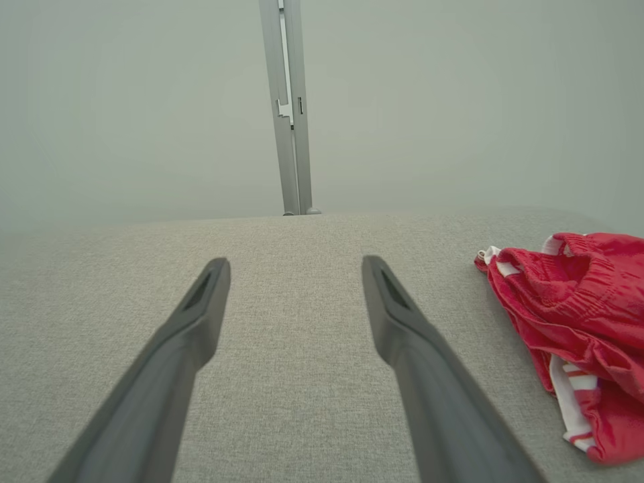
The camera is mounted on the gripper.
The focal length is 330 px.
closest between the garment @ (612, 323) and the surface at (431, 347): the surface at (431, 347)
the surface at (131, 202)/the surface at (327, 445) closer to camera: the surface at (327, 445)
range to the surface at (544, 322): 25.1 cm
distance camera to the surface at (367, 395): 24.1 cm
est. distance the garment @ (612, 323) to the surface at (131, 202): 81.1 cm
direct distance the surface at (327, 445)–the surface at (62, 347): 25.6 cm
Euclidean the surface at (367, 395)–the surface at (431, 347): 18.4 cm
